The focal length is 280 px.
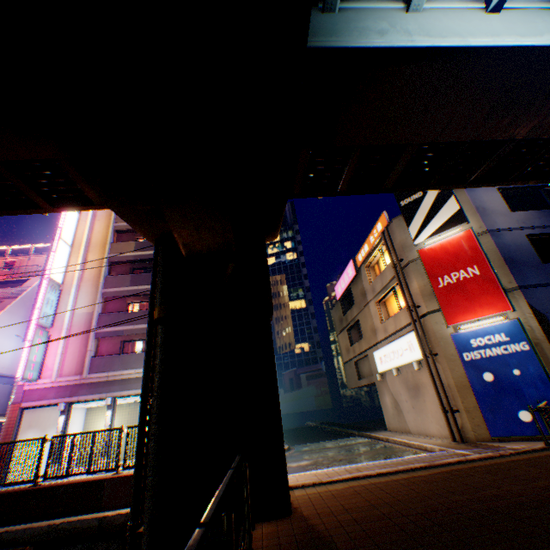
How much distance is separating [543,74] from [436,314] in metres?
10.4

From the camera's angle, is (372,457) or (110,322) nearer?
(372,457)

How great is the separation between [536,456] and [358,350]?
1644 centimetres

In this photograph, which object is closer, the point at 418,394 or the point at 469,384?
the point at 469,384

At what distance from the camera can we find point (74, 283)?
21266 millimetres

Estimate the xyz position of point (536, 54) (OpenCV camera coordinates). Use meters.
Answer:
(5.17, -4.35, 5.43)

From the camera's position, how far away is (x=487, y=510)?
482cm

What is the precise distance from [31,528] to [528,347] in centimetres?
1747

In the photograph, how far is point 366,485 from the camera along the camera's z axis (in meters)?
7.02

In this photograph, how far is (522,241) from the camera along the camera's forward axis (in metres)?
13.1

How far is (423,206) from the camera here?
15.6m

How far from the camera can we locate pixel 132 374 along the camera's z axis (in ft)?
61.5

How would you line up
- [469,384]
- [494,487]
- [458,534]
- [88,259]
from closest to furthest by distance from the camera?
[458,534], [494,487], [469,384], [88,259]

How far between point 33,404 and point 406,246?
2531 centimetres

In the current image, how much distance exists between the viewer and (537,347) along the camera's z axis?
36.4ft

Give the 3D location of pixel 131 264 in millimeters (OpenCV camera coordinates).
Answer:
(-12464, -930, 23812)

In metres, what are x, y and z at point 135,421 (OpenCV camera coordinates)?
(-12.23, 12.83, 24.08)

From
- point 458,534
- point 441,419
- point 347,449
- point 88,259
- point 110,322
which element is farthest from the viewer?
point 88,259

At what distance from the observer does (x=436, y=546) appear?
391cm

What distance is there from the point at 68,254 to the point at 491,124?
26922mm

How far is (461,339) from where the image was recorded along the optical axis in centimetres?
1284

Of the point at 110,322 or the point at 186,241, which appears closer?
the point at 186,241

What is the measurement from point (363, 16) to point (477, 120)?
361 centimetres
